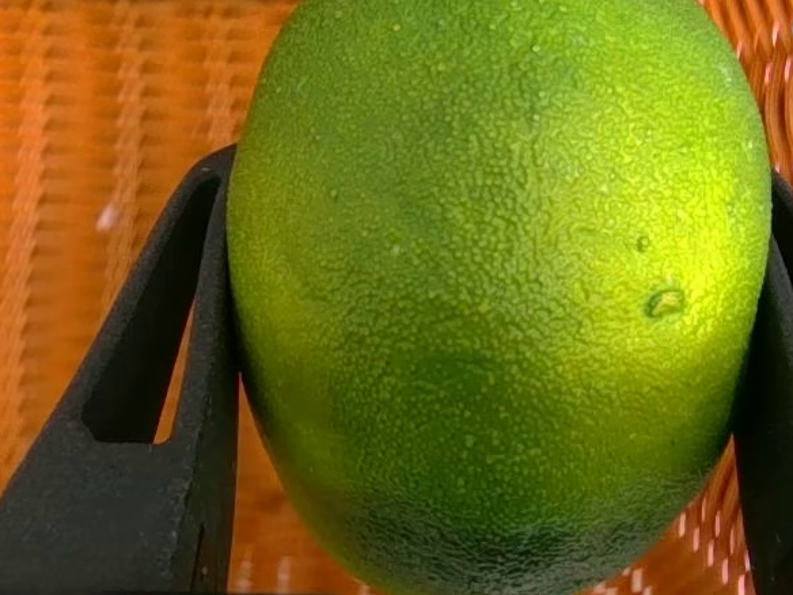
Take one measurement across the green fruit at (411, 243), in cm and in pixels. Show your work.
True size ≈ 6.2 cm
Edge pixels: (228, 201), (752, 323)
Apparent size = sqrt((752 - 228)^2 + (323 - 201)^2) = 538 px
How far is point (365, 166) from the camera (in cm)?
9.0
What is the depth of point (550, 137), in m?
0.087
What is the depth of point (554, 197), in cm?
8.6
